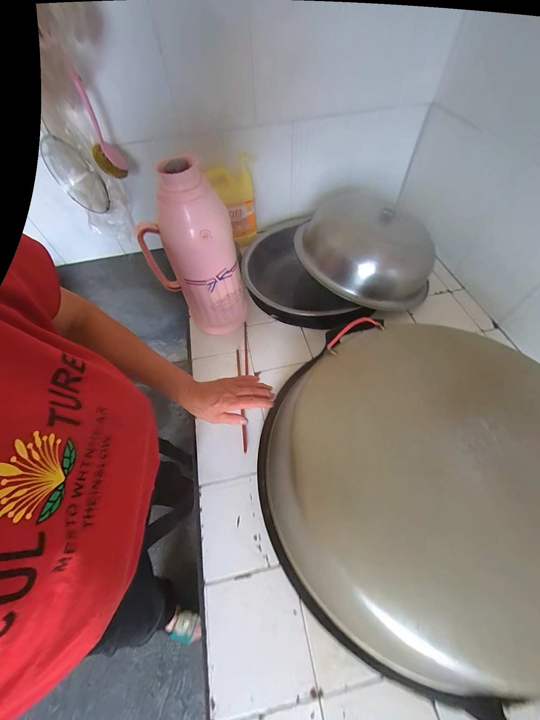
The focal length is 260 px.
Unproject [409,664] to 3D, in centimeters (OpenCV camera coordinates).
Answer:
(19.2, 41.7, 36.1)

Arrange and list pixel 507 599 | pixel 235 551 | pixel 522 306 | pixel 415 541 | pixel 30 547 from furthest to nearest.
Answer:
pixel 522 306, pixel 235 551, pixel 415 541, pixel 507 599, pixel 30 547

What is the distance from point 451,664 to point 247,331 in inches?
25.80

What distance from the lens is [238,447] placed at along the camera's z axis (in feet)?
1.806

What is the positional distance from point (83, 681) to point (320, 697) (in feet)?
3.399

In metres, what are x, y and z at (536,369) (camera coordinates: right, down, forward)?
(0.434, 0.015, 0.429)

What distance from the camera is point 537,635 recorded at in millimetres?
276

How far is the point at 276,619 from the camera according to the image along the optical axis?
0.408m

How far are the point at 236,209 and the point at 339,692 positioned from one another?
104.8cm

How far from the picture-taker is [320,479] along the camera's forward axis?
0.489 metres

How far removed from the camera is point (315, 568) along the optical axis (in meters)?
0.429

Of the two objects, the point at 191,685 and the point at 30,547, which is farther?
the point at 191,685

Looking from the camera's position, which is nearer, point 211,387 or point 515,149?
point 211,387

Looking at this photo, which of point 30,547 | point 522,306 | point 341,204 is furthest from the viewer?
point 341,204

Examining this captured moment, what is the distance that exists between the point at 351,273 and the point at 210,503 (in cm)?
60.3

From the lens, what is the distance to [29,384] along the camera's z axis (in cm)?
19.6

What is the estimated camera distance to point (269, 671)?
0.380m

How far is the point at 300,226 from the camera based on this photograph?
2.859 feet

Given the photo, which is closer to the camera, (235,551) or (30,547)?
(30,547)

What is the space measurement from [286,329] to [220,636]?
61.6 cm

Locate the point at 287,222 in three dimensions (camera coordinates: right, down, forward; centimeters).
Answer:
(6.3, -49.0, 93.8)

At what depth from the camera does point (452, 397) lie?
1.371 ft

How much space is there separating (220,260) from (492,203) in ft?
3.464
